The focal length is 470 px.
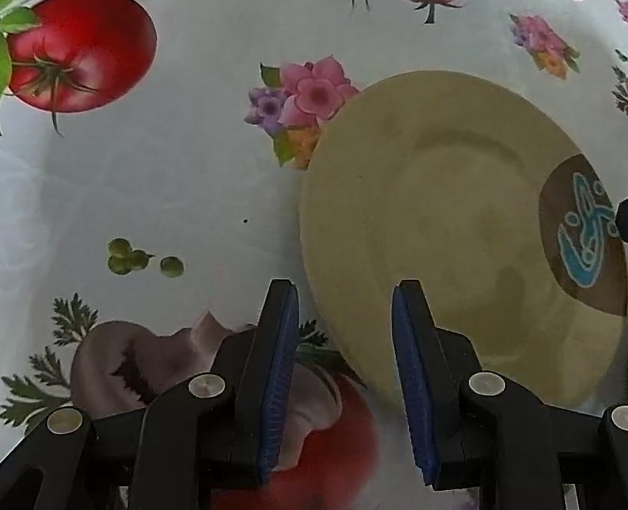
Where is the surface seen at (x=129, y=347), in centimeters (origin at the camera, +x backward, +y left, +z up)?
(-13.9, 5.7, -3.0)

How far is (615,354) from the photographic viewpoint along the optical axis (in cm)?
19.0

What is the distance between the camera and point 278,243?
0.163 metres

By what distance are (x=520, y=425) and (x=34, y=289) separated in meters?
0.140

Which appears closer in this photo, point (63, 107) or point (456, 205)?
point (63, 107)

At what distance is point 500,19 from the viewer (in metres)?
0.240

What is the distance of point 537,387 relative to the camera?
0.158 meters

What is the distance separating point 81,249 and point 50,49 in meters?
0.086

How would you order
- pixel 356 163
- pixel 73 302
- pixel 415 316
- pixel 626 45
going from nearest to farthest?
pixel 415 316 → pixel 73 302 → pixel 356 163 → pixel 626 45

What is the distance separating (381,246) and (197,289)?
63mm

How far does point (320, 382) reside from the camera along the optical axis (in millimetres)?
153

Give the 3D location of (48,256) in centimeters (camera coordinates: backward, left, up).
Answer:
(-13.8, 8.7, -0.4)

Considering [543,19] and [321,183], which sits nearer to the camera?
[321,183]

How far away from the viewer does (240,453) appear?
74 mm

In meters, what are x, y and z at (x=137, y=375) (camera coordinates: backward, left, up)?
(-0.137, 0.055, -0.039)

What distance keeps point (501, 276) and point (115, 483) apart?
15.3cm

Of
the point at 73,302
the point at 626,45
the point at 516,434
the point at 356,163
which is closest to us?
the point at 516,434

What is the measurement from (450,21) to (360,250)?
5.98 inches

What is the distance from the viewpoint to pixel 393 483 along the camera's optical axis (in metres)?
0.148

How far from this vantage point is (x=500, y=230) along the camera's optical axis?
0.598 ft

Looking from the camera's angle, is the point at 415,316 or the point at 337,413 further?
the point at 337,413

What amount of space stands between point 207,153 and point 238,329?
0.209 feet

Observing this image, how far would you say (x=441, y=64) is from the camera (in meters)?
0.211
